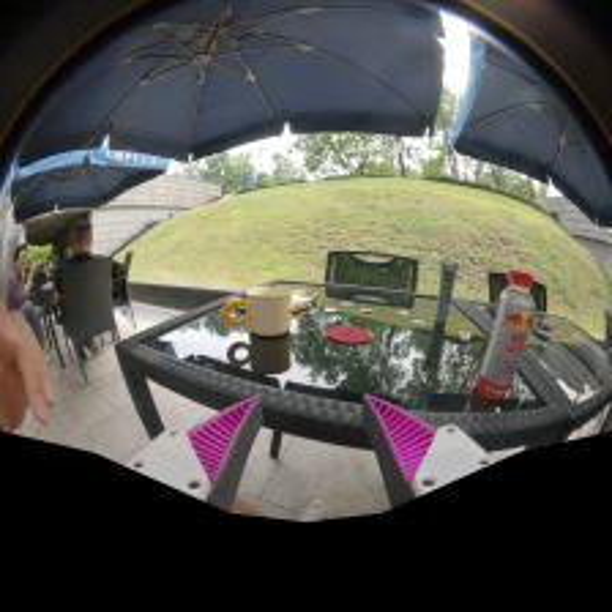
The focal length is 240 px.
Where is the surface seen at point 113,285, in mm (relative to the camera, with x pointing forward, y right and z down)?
(1926, -2080, -215)

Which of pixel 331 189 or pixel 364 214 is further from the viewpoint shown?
pixel 331 189

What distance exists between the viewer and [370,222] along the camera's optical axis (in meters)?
3.86

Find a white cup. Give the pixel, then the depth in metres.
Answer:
[271,310], 0.446 metres

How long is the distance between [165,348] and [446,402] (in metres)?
0.46

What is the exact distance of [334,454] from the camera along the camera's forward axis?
93.6cm

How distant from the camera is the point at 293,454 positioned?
0.93 m

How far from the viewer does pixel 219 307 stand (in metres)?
0.64

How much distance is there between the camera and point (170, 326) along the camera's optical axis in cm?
47.5

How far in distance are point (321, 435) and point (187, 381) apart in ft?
0.64

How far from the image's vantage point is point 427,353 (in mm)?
397

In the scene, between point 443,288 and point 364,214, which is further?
point 364,214

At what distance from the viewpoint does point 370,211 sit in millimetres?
4011

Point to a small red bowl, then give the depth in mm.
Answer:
(351,334), 478 mm

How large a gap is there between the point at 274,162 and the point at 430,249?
3990 mm

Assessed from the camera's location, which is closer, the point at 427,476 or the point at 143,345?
the point at 427,476

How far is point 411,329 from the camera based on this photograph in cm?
51.8

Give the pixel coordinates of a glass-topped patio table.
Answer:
(411, 364)

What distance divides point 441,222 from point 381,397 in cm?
431.2

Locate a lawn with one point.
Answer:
[356,225]

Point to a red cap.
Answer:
(520, 280)

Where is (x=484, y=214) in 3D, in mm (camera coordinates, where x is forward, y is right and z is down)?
(3491, 3574, -1822)
